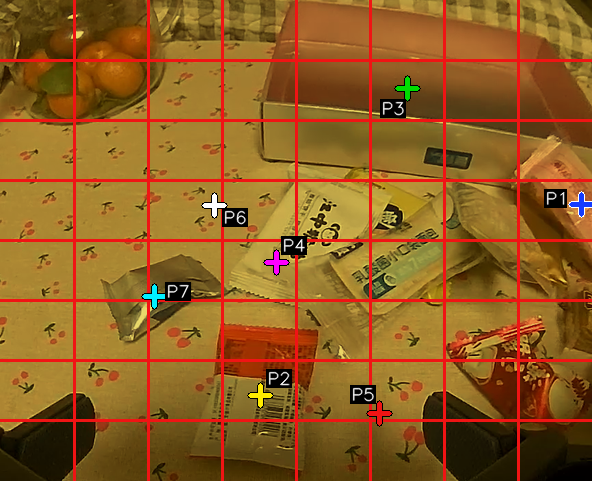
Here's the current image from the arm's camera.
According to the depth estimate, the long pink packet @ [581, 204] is 0.27 metres from the camera.
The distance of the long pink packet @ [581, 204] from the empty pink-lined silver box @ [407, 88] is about 0.20 metres.
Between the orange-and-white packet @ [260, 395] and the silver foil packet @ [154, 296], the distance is 0.08 metres.
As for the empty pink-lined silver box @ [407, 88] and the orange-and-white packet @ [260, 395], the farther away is the empty pink-lined silver box.
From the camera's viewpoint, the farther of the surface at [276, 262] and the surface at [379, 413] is the surface at [276, 262].
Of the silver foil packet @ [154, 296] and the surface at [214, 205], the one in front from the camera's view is the silver foil packet @ [154, 296].
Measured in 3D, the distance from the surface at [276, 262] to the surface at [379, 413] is 0.09 metres.
